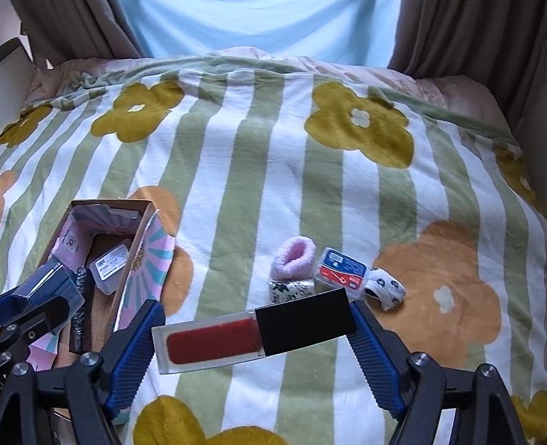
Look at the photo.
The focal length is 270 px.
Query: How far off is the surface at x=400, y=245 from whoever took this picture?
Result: 0.414 m.
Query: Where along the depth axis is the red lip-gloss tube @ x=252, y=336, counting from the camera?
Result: 0.095 m.
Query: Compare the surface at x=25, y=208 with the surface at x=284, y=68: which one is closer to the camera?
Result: The surface at x=25, y=208.
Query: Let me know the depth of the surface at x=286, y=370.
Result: 0.321 m.
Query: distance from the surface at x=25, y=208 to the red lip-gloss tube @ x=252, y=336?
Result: 0.672 m.
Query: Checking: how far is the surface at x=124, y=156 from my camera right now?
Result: 0.506 m.
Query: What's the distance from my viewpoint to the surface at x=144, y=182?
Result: 0.482 m.
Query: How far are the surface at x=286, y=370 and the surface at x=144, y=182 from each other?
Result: 0.426 m.
